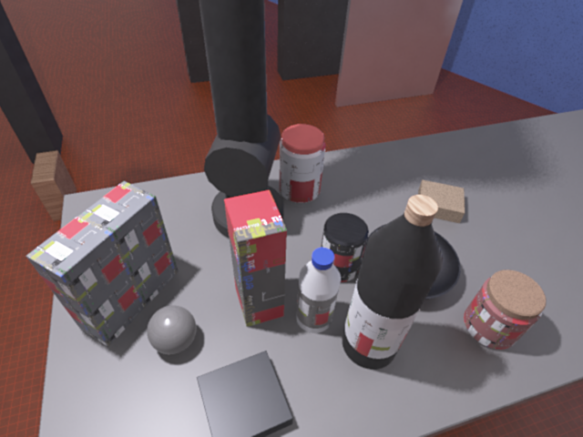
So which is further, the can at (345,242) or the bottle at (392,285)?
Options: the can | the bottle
the can

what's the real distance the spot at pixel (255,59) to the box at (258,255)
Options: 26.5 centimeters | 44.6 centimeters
26.5 centimeters

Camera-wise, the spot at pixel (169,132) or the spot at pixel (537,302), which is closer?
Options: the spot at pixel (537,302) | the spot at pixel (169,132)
the spot at pixel (537,302)

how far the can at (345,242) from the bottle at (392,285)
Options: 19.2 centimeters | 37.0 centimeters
19.2 centimeters

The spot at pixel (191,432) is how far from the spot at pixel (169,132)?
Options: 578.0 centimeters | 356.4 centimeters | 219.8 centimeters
219.8 centimeters

